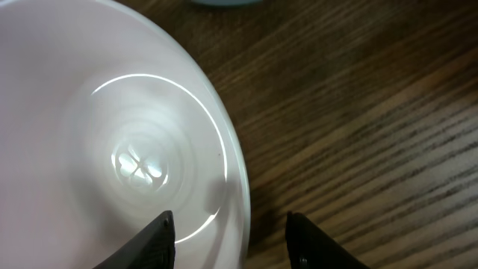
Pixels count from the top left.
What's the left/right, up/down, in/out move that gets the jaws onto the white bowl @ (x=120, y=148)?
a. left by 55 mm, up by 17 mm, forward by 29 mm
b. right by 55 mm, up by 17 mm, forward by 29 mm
a
